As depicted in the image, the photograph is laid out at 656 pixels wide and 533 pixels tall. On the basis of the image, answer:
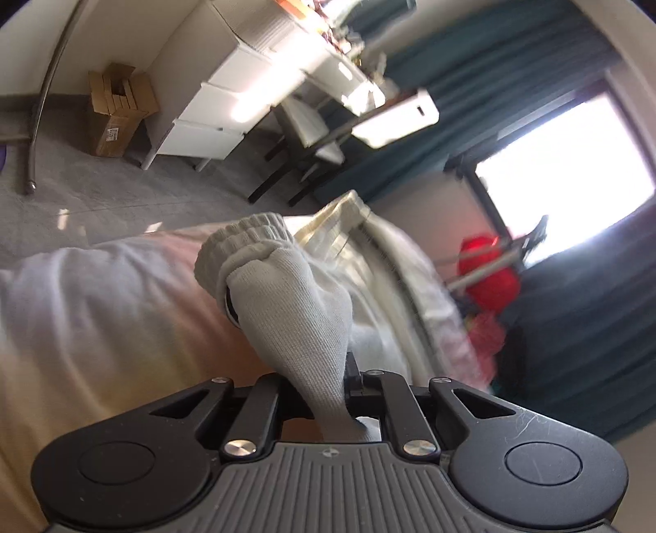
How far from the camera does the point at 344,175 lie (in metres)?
1.835

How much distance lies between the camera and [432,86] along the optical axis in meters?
1.521

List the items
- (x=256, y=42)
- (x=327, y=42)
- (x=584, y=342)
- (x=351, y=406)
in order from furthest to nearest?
1. (x=584, y=342)
2. (x=327, y=42)
3. (x=256, y=42)
4. (x=351, y=406)

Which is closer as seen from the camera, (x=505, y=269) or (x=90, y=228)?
(x=90, y=228)

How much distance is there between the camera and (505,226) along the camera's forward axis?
5.292ft

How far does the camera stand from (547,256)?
1445 mm

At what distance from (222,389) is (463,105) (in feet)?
6.380

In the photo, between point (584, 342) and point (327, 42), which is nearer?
point (327, 42)

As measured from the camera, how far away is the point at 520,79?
4.088ft

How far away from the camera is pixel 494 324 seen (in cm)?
152.6

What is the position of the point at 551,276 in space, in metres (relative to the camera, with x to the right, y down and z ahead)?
(1.299, -0.069, 1.461)

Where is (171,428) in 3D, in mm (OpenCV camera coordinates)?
(-39, 35, 64)

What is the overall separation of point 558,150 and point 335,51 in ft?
4.904

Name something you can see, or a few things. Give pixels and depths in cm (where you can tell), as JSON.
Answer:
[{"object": "bed", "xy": [103, 312]}, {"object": "grey-white ribbed sock", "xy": [283, 295], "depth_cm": 10.7}]

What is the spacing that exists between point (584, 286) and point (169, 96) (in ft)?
7.513

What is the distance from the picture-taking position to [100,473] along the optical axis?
4.2 cm

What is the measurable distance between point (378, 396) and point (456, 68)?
2.060 m

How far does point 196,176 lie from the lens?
4.019 ft
